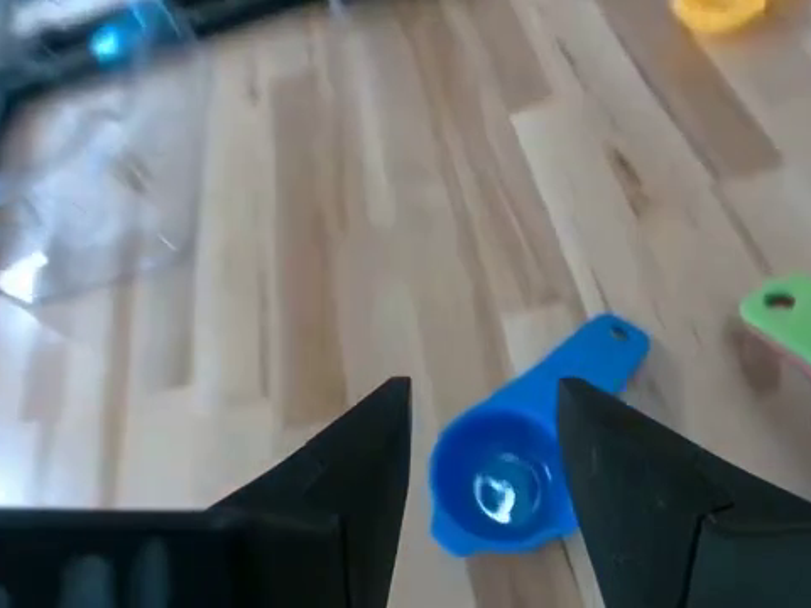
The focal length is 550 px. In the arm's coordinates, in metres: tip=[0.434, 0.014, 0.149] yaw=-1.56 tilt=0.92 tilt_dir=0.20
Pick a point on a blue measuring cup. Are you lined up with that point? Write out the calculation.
Blue measuring cup: at (499, 495)
Where the gripper would land, going straight down: (547, 520)
Offset right in the picture ~ -0.020 m
Offset up in the picture ~ 0.012 m
Picture right, in the arm's axes = (cos(yaw), sin(yaw)) = (cos(-1.56), sin(-1.56)) = (0.011, -1.000)
Picture up, in the arm's axes = (-sin(yaw), cos(yaw)) = (1.000, 0.011)
Move = offset right * picture right + offset up * picture up = -0.020 * (0.011, -1.000) + 0.012 * (1.000, 0.011) = (0.012, 0.020) m
New position = tip + move = (0.434, 0.014) + (0.012, 0.020) = (0.446, 0.034) m
Distance to move = sqrt(0.012**2 + 0.020**2) = 0.023 m
Lined up (within 0.02 m)? 0.023 >= 0.02, so no
